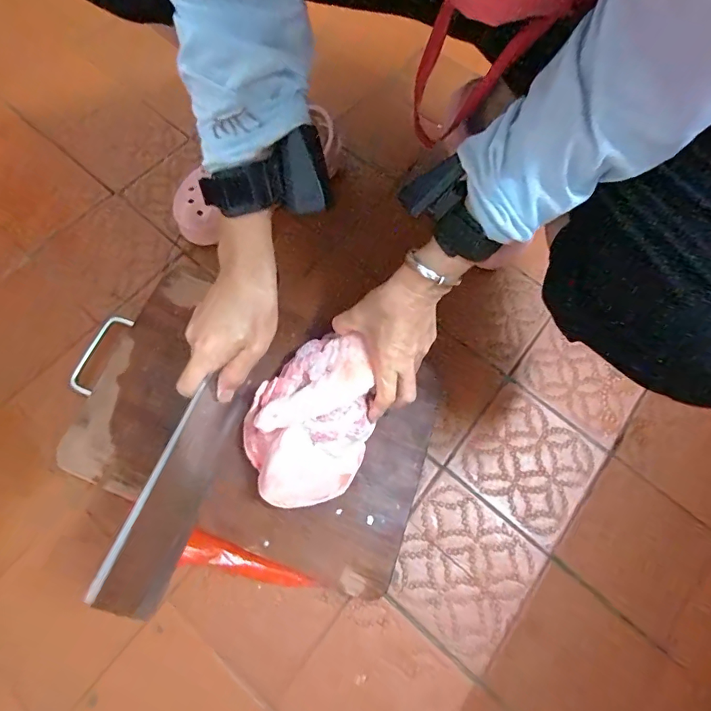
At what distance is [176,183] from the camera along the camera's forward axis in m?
0.601

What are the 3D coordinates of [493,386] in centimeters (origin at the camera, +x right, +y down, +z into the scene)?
(16.9, 3.7, 56.3)

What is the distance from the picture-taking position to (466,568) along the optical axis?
50.1cm

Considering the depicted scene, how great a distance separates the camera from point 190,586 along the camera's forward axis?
456mm

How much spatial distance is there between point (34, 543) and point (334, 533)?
327 millimetres

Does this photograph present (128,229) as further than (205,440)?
Yes

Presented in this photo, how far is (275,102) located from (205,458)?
0.294 meters

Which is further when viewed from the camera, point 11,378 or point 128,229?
point 128,229

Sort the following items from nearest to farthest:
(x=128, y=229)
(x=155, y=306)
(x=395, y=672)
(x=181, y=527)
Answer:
1. (x=181, y=527)
2. (x=395, y=672)
3. (x=155, y=306)
4. (x=128, y=229)

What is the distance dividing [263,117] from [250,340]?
0.549ft

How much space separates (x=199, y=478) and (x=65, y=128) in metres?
0.597

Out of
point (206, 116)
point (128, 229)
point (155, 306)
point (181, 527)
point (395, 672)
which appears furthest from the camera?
point (128, 229)

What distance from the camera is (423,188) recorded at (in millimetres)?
662

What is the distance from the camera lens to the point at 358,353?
1.480ft

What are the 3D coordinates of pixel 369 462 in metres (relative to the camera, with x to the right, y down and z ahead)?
(0.013, 0.115, 0.489)

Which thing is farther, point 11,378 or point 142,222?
point 142,222

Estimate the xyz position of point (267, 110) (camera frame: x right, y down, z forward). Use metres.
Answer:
(-0.063, -0.176, 0.296)

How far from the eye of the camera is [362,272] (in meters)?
0.691

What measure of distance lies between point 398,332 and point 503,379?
0.702ft

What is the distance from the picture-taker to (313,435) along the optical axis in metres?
0.443

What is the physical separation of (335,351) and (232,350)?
0.453 ft

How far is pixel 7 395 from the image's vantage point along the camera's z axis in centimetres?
49.7

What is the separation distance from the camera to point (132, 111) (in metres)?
0.633
